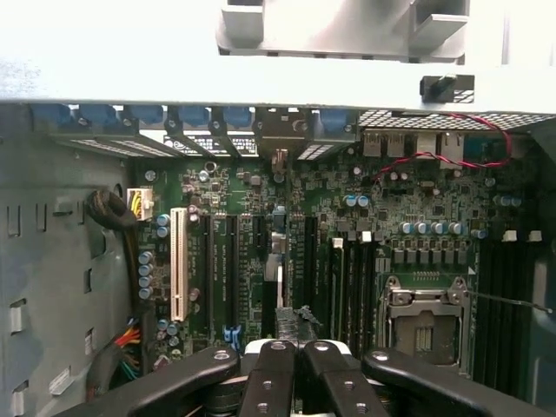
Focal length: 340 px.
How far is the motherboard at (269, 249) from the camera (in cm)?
27.4
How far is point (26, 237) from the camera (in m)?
0.155
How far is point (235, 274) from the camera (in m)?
0.271
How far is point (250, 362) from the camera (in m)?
0.102
